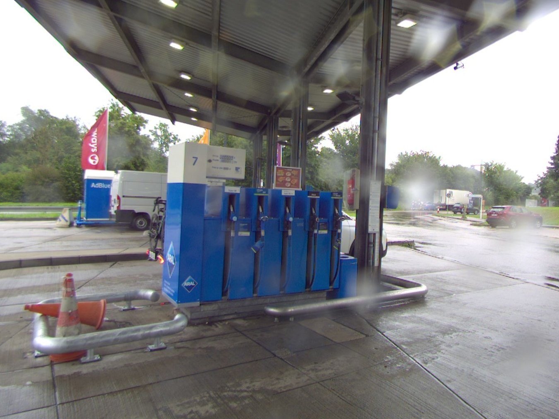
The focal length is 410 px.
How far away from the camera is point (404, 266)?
8.46 metres

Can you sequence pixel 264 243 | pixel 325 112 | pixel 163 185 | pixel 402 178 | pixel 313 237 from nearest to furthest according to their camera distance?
pixel 163 185 < pixel 264 243 < pixel 313 237 < pixel 325 112 < pixel 402 178

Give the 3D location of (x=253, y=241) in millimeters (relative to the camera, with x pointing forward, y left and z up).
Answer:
(5016, 313, -373)

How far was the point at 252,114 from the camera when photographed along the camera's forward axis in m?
20.3

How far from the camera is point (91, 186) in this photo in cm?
1909

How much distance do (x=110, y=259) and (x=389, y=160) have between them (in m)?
71.2

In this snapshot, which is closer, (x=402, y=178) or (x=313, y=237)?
(x=313, y=237)

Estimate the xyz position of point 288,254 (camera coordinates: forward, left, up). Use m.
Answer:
(5.38, -0.12, -0.57)

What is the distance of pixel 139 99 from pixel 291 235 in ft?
57.3

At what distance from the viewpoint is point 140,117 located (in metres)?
45.2

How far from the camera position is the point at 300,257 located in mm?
5479

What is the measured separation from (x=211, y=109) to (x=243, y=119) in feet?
10.9

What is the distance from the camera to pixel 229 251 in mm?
4979

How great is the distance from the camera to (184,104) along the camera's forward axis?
69.3 feet

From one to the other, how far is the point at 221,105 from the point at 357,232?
48.3 feet

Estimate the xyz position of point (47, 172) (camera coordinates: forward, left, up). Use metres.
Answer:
(39.04, 21.54, 3.30)

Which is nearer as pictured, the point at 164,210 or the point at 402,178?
the point at 164,210

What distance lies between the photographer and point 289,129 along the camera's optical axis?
1204 centimetres

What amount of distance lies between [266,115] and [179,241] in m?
13.7

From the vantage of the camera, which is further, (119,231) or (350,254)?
(119,231)

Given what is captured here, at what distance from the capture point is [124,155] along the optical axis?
1660 inches

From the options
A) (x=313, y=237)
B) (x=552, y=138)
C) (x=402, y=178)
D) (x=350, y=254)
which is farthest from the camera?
(x=402, y=178)

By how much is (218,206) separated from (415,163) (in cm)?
7439
